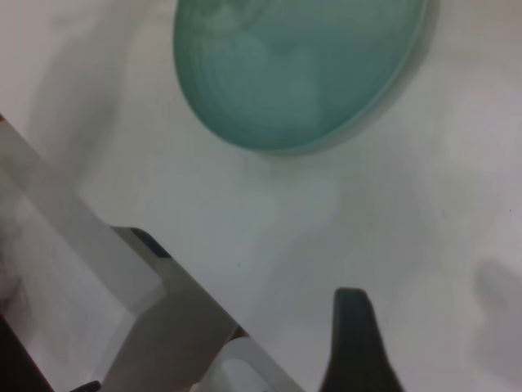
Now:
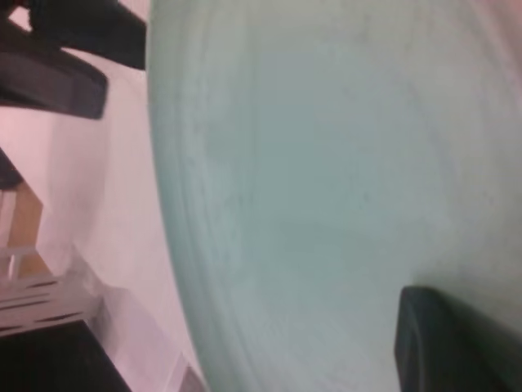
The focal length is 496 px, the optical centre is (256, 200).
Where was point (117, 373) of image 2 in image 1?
[28, 361]
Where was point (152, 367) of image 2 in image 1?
[74, 355]
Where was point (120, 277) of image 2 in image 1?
[132, 217]
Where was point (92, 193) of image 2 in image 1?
[104, 131]
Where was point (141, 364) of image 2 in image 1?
[61, 352]
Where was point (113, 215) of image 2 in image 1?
[130, 154]
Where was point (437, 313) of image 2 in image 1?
on the gripper
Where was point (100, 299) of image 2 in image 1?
[18, 280]
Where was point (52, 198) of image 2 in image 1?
[45, 136]
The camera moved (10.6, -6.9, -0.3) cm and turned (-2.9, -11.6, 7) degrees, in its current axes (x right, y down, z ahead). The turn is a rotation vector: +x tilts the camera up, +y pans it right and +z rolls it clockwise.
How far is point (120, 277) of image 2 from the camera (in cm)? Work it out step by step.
In image 1: (132, 217)
Lens distortion: small
Corrected for the turn = (132, 217) rotated by (2.9, 11.6, -7) degrees = (236, 200)
Parallax in x = 236 - 120 = 116 px
Pixels from centre = 236 - 256 = -20 px
Depth = (focal length · move right - pixels from centre · move ahead) / parallax = (496 · 10.6 - (-20) · (-0.3)) / 116 = (5257.6 - 6) / 116 = 5251.6 / 116 = 45.3 cm
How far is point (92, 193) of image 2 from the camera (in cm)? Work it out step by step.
In image 1: (104, 131)
Lens distortion: small
Corrected for the turn = (104, 131) rotated by (2.9, 11.6, -7) degrees = (199, 121)
Parallax in x = 199 - 92 = 107 px
Pixels from centre = 199 - 256 = -57 px
Depth = (focal length · move right - pixels from centre · move ahead) / parallax = (496 · 10.6 - (-57) · (-0.3)) / 107 = (5257.6 - 17.1) / 107 = 5240.5 / 107 = 49.0 cm
